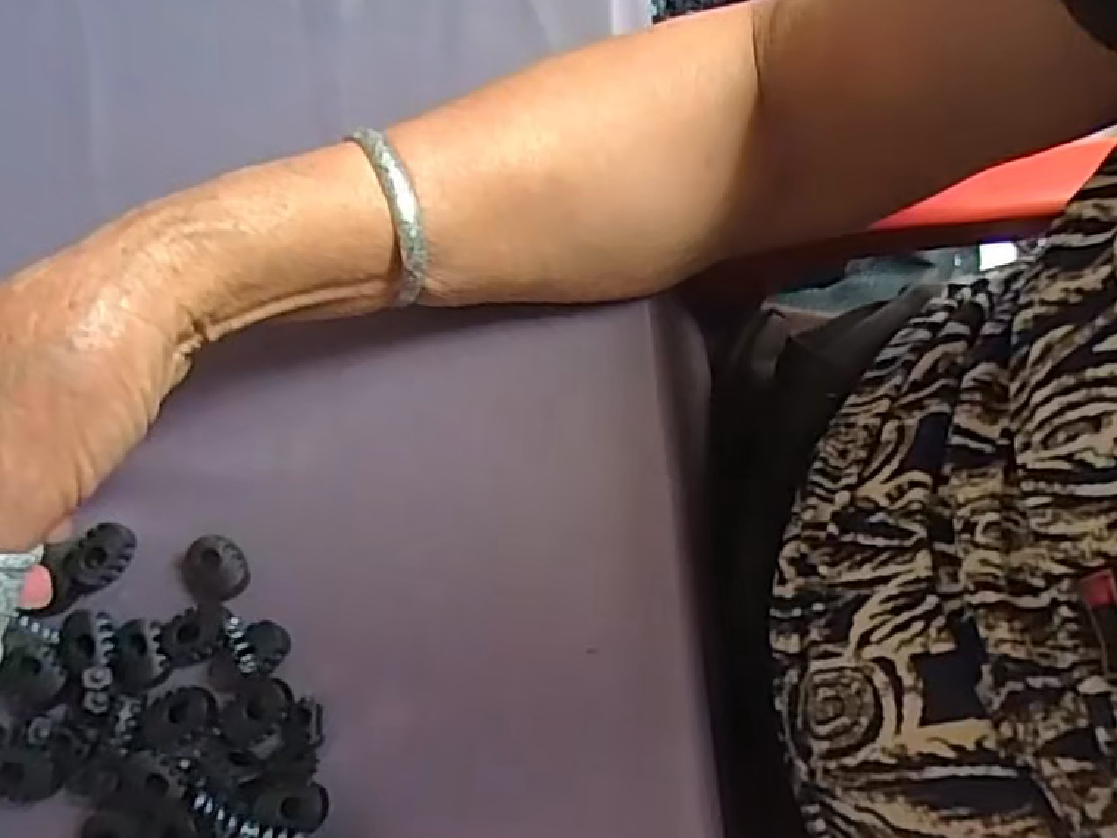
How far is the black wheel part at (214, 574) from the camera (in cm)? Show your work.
Endpoints: (178, 570), (250, 570)
Physical size ≈ 2.4 cm
Size in the image = 250 - 178 = 72 px
Focal length ≈ 930 px
Depth = focal length * physical size / size in the image = 930 * 2.4 / 72 = 31.0 cm
